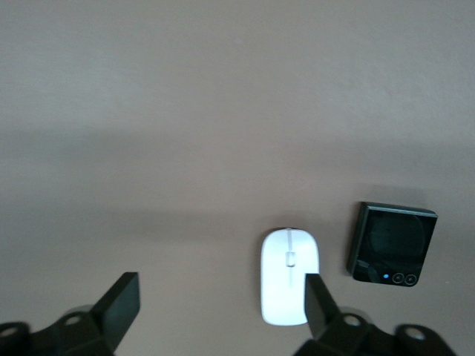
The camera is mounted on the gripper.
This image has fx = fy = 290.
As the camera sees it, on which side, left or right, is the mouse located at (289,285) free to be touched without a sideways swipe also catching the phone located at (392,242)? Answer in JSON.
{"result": "left"}
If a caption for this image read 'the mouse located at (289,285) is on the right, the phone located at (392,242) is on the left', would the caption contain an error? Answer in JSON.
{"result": "yes"}
